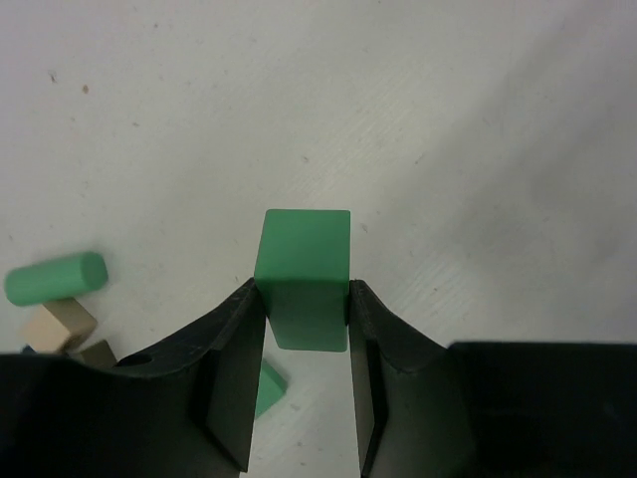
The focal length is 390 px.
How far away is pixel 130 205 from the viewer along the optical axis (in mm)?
286

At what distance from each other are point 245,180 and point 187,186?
0.043m

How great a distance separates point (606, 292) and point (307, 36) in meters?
0.288

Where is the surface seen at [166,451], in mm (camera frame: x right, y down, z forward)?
(-26, 35, 64)

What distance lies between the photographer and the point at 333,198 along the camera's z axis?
0.284 m

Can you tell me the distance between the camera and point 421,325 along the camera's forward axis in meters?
0.286

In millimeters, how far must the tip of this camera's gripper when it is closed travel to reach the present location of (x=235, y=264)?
150

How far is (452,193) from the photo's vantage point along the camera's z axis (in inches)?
11.14

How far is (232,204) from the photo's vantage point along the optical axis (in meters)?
0.285

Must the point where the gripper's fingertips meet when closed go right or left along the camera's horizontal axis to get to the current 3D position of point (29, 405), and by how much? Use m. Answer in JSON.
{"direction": "left", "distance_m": 0.020}

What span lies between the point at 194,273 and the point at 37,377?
0.259 m

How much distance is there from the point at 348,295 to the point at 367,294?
0.043 feet

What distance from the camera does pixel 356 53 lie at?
27.9 centimetres

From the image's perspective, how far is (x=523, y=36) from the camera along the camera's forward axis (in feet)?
0.917

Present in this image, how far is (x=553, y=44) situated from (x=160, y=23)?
28.6cm

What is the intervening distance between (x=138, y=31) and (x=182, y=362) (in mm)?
293

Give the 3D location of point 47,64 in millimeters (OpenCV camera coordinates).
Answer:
(-204, -131, 282)

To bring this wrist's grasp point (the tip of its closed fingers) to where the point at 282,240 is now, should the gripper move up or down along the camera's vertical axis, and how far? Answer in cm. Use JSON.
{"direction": "up", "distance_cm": 2.5}

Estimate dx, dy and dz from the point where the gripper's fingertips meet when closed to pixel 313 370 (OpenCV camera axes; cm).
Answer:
(-0.1, 7.1, 14.0)

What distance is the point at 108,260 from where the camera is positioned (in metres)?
0.289

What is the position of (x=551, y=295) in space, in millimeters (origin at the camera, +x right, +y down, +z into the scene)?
(168, 39, 284)

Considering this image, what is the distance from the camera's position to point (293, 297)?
0.134 meters
